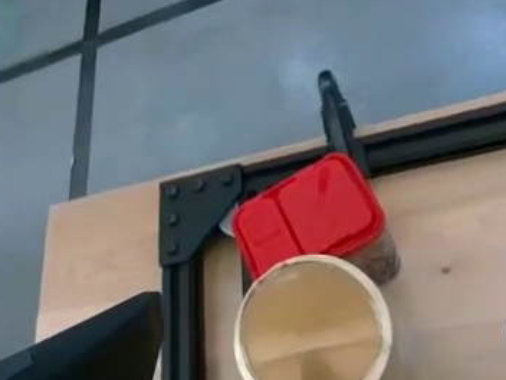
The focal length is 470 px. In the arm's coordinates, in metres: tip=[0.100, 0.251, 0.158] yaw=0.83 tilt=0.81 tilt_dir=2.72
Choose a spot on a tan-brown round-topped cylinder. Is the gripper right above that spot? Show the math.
Tan-brown round-topped cylinder: pixel (312, 327)
Going straight down, the gripper lands at: (364, 354)
Offset right in the picture ≈ -0.018 m
Offset up in the picture ≈ 0.011 m
Picture right, in the arm's axes = (cos(yaw), sin(yaw)) = (cos(0.83), sin(0.83)) = (0.675, 0.738)
Picture up, in the arm's axes = (-sin(yaw), cos(yaw)) = (-0.738, 0.675)
Move = offset right × picture right + offset up × picture up = -0.018 × (0.675, 0.738) + 0.011 × (-0.738, 0.675) = (-0.020, -0.006) m
Goal = tip + move = (0.100, 0.251) + (-0.020, -0.006) = (0.080, 0.245) m
Length of the move = √((-0.020)² + (-0.006)²) = 0.021 m
Lined up (within 0.02 m)? 0.021 ≥ 0.02, so no
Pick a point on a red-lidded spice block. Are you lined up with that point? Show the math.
Red-lidded spice block: pixel (315, 215)
Going straight down, the gripper lands at: (364, 354)
Offset right in the picture ≈ -0.021 m
Offset up in the picture ≈ 0.066 m
Picture right, in the arm's axes = (cos(yaw), sin(yaw)) = (cos(0.83), sin(0.83)) = (0.675, 0.738)
Picture up, in the arm's axes = (-sin(yaw), cos(yaw)) = (-0.738, 0.675)
Move = offset right × picture right + offset up × picture up = -0.021 × (0.675, 0.738) + 0.066 × (-0.738, 0.675) = (-0.063, 0.029) m
Goal = tip + move = (0.100, 0.251) + (-0.063, 0.029) = (0.037, 0.280) m
Length of the move = √((-0.063)² + 0.029²) = 0.069 m
Lined up (within 0.02 m)? 0.069 ≥ 0.02, so no
